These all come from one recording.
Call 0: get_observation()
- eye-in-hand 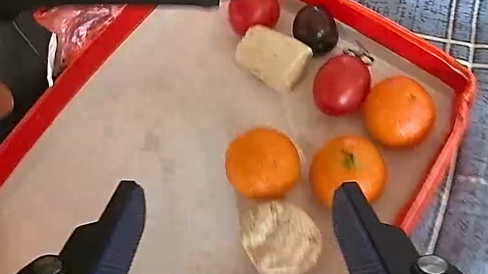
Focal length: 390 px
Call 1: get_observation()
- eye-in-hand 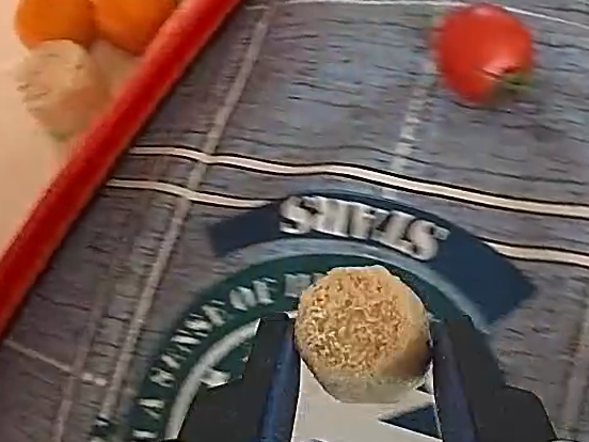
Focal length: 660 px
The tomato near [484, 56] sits 19.3 cm from the camera.
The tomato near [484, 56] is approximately 3.1 cm in width.
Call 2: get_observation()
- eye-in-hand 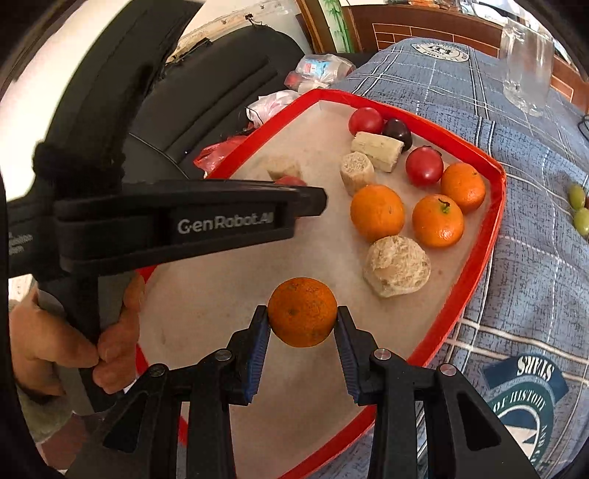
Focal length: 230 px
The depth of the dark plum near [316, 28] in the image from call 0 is 21.0 cm.
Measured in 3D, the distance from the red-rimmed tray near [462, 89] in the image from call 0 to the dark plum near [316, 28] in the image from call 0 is 8.6 cm.
